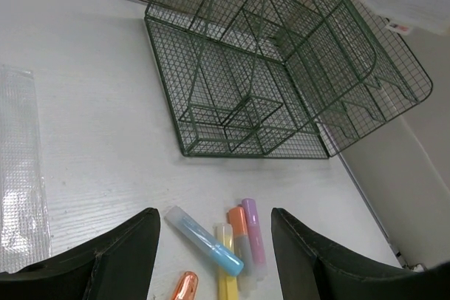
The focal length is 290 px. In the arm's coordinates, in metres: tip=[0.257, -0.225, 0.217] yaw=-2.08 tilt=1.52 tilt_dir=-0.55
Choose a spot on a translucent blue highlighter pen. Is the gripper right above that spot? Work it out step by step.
Translucent blue highlighter pen: at (176, 216)
Where the gripper would land: (110, 297)
Gap right in the picture ~ 0.057 m
Gap up in the picture ~ 0.103 m
Picture right, in the arm's axes = (cos(yaw), sin(yaw)) = (cos(-2.08), sin(-2.08)) = (-0.487, -0.873)
Picture up, in the arm's axes = (-sin(yaw), cos(yaw)) = (0.873, -0.487)
Move = gap right * picture right + gap up * picture up = 0.057 * (-0.487, -0.873) + 0.103 * (0.873, -0.487) = (0.062, -0.100) m
Goal = tip + move = (0.257, -0.225) + (0.062, -0.100) = (0.319, -0.325) m
Distance to move = sqrt(0.062**2 + (-0.100)**2) = 0.118 m
Lined up (within 0.02 m)? 0.118 >= 0.02, so no
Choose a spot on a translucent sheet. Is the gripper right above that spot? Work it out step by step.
Translucent sheet: at (18, 222)
Where the gripper would land: (110, 297)
Gap right in the picture ~ -0.102 m
Gap up in the picture ~ 0.057 m
Picture right, in the arm's axes = (cos(yaw), sin(yaw)) = (cos(-2.08), sin(-2.08)) = (-0.487, -0.873)
Picture up, in the arm's axes = (-sin(yaw), cos(yaw)) = (0.873, -0.487)
Move = gap right * picture right + gap up * picture up = -0.102 * (-0.487, -0.873) + 0.057 * (0.873, -0.487) = (0.099, 0.061) m
Goal = tip + move = (0.257, -0.225) + (0.099, 0.061) = (0.356, -0.164) m
Distance to move = sqrt(0.099**2 + 0.061**2) = 0.116 m
Lined up (within 0.02 m)? 0.116 >= 0.02, so no
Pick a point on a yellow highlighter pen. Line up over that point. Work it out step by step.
Yellow highlighter pen: at (227, 292)
Where the gripper would land: (110, 297)
Gap right in the picture ~ 0.135 m
Gap up in the picture ~ 0.020 m
Picture right, in the arm's axes = (cos(yaw), sin(yaw)) = (cos(-2.08), sin(-2.08)) = (-0.487, -0.873)
Picture up, in the arm's axes = (-sin(yaw), cos(yaw)) = (0.873, -0.487)
Move = gap right * picture right + gap up * picture up = 0.135 * (-0.487, -0.873) + 0.020 * (0.873, -0.487) = (-0.048, -0.128) m
Goal = tip + move = (0.257, -0.225) + (-0.048, -0.128) = (0.209, -0.353) m
Distance to move = sqrt((-0.048)**2 + (-0.128)**2) = 0.137 m
Lined up before the move (within 0.02 m)? 0.137 >= 0.02, so no
